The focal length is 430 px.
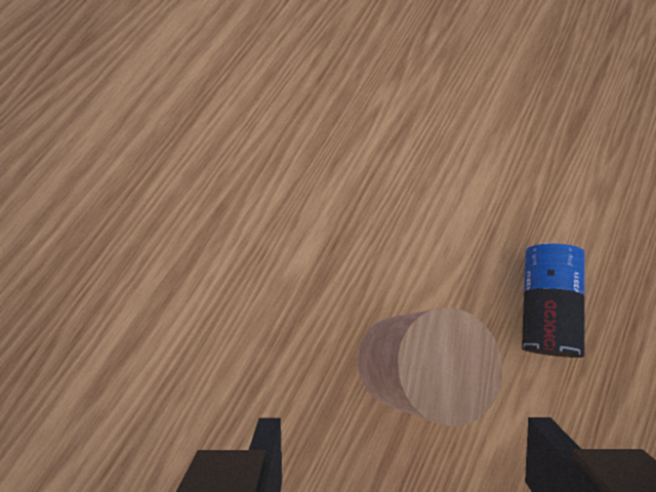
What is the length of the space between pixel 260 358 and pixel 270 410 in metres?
0.022

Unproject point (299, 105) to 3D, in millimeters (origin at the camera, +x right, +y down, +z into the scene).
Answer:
(-14, -70, 213)

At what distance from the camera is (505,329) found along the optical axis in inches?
8.30

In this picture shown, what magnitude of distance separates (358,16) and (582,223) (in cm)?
16.8

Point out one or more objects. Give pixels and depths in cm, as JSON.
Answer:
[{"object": "battery", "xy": [555, 300], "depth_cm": 19.4}, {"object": "cylinder", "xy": [433, 365], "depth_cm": 14.9}]

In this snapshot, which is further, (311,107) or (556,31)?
(556,31)

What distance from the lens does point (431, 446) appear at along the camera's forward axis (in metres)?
0.190

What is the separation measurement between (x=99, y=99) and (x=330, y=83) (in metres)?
0.109

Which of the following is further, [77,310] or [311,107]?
[311,107]

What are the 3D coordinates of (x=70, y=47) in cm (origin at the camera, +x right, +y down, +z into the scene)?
(-11.6, -9.0, 19.3)

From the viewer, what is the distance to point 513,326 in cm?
21.2

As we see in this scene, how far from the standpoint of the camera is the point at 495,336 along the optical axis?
20.9cm

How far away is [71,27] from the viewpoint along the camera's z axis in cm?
19.5

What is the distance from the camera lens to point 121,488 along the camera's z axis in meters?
0.160

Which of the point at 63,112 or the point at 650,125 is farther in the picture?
the point at 650,125

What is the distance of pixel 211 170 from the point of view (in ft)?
0.640

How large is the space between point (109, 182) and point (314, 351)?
0.114 metres

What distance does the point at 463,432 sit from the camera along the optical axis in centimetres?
19.4
